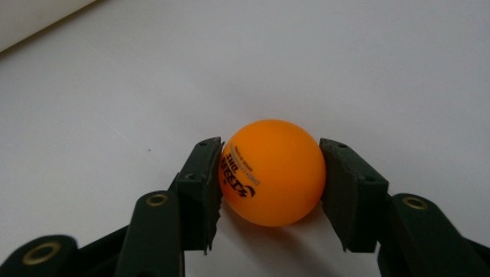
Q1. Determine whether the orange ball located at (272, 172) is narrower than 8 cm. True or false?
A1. True

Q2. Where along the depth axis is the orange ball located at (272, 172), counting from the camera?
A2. 6.7 cm

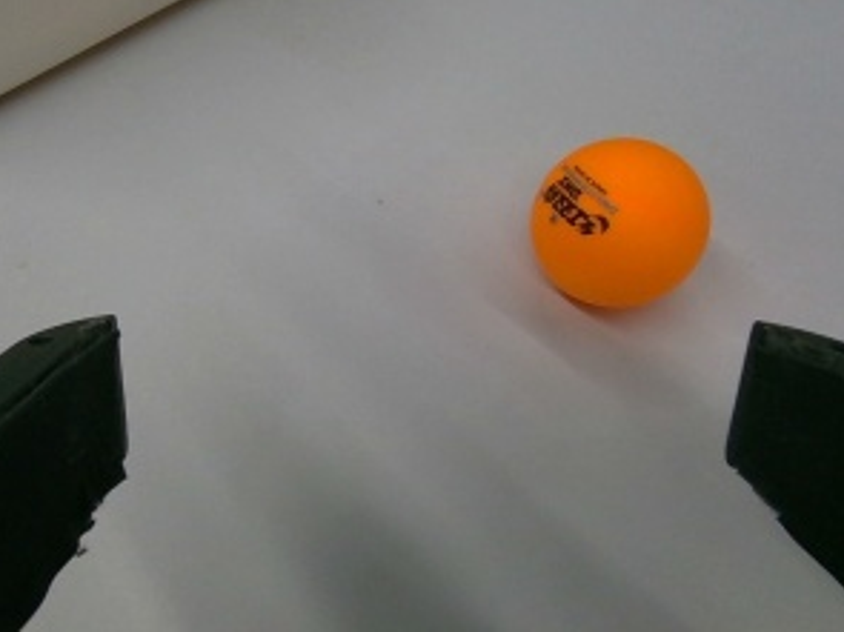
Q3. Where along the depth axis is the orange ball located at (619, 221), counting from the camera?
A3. 13.1 cm

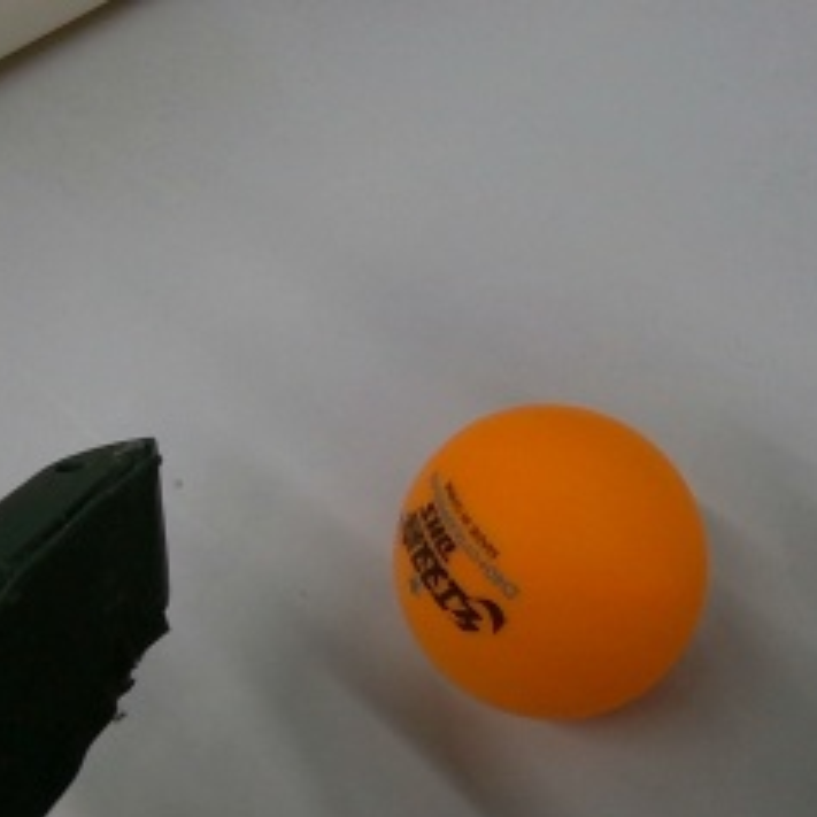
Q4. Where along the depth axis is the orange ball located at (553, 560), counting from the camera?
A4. 8.2 cm

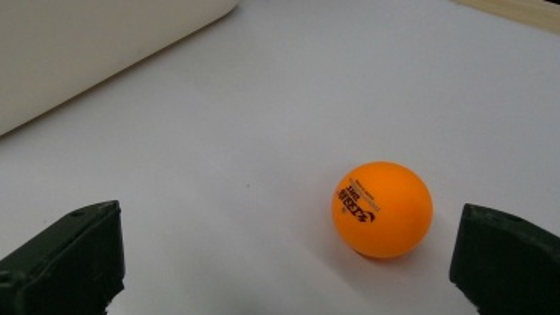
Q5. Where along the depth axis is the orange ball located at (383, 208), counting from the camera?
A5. 12.5 cm

